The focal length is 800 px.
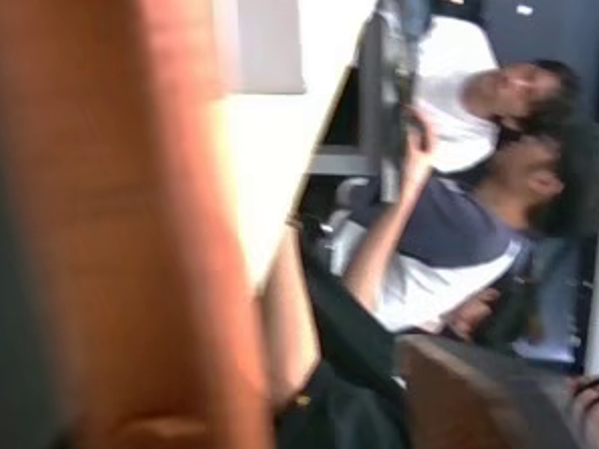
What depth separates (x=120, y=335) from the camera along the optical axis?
5.4cm

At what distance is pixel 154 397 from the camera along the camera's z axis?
0.054 meters

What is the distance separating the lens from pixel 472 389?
0.079 meters

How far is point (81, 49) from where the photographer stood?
2.02 inches
